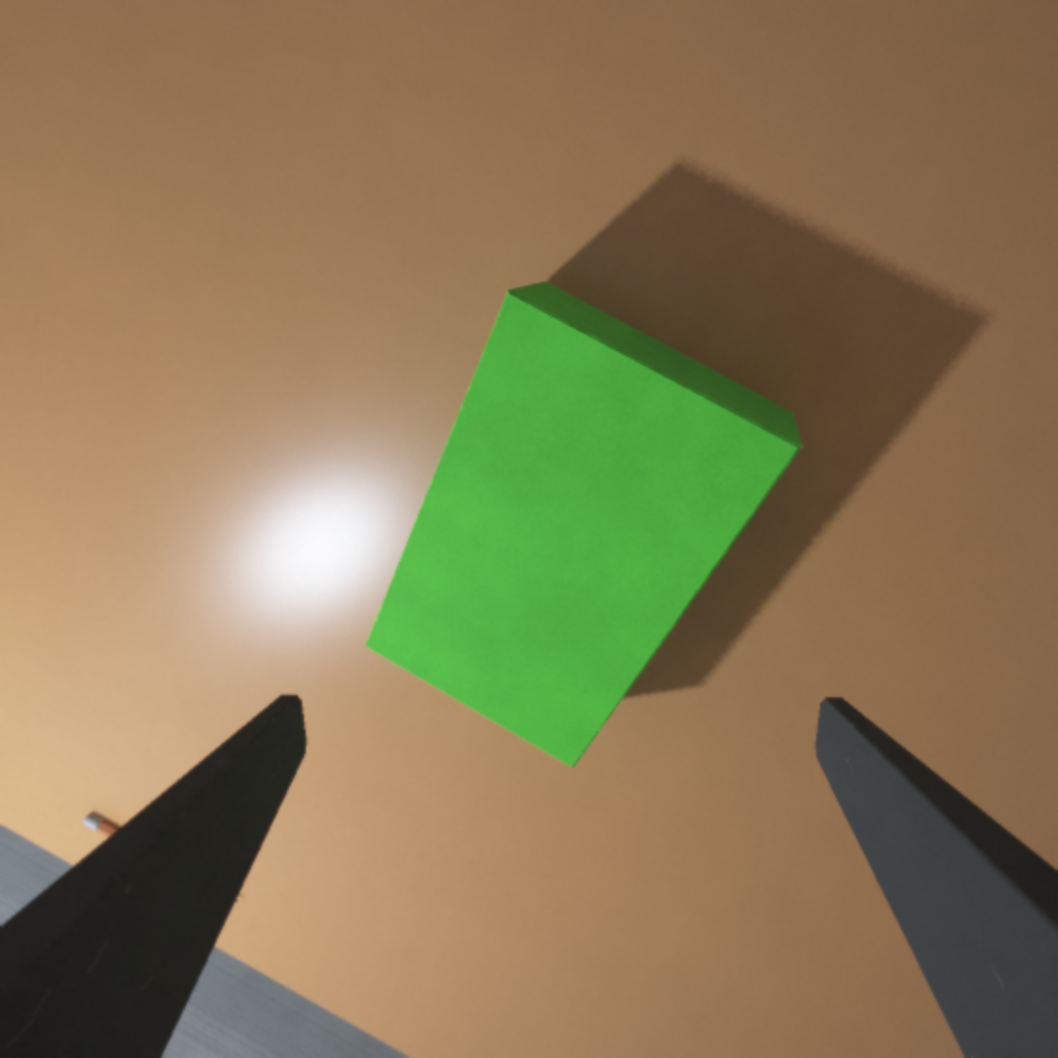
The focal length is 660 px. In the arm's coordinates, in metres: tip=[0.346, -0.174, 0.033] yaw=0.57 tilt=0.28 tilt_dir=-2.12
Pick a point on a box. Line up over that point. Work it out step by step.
Box: at (573, 518)
Spot straight below the gripper: (622, 555)
Error right in the image ≈ -0.015 m
Error up in the image ≈ 0.011 m
Image right, in the arm's axes = (cos(yaw), sin(yaw)) = (cos(0.57), sin(0.57)) = (0.842, 0.540)
Image up, in the arm's axes = (-sin(yaw), cos(yaw)) = (-0.540, 0.842)
Move = error right × image right + error up × image up = -0.015 × (0.842, 0.540) + 0.011 × (-0.540, 0.842) = (-0.019, 0.001) m
Target = tip + move = (0.346, -0.174) + (-0.019, 0.001) = (0.327, -0.173) m
Length of the move = √((-0.019)² + 0.001²) = 0.019 m
Lined up to begin with (within 0.02 m)? 0.019 < 0.02, so yes
